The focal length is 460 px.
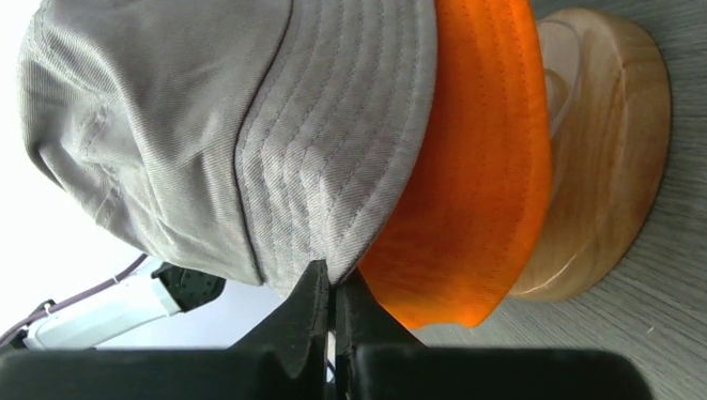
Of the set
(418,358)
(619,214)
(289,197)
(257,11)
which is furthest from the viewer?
(619,214)

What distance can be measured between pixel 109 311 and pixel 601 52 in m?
0.526

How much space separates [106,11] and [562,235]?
0.200 meters

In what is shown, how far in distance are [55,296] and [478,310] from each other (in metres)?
0.898

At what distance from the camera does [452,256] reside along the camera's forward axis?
0.518 feet

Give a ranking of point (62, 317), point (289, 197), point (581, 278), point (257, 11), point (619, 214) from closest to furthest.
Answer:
point (289, 197), point (257, 11), point (619, 214), point (581, 278), point (62, 317)

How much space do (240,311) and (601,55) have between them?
81.7 centimetres

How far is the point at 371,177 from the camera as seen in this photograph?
0.423 feet

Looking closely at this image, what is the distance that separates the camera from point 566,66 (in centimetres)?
21.9

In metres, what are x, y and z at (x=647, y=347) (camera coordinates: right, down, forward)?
(0.114, 0.057, 0.179)

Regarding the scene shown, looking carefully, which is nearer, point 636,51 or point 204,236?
point 204,236

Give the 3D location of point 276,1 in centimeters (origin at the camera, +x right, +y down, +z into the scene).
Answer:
(-2.7, -6.9, 16.3)

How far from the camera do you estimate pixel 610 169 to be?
0.186 meters

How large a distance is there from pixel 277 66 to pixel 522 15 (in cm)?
7.9

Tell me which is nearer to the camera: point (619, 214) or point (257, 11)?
point (257, 11)

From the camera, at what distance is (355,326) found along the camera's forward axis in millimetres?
89

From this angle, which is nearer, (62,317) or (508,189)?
(508,189)

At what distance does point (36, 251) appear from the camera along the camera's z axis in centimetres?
80.1

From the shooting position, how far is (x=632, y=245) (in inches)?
7.73

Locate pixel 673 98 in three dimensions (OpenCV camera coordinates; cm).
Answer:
(12.9, -4.1, 18.9)

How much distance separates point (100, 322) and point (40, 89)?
1.394 ft

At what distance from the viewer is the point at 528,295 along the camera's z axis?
22.7cm

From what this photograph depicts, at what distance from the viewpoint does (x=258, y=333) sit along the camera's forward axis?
0.087 metres
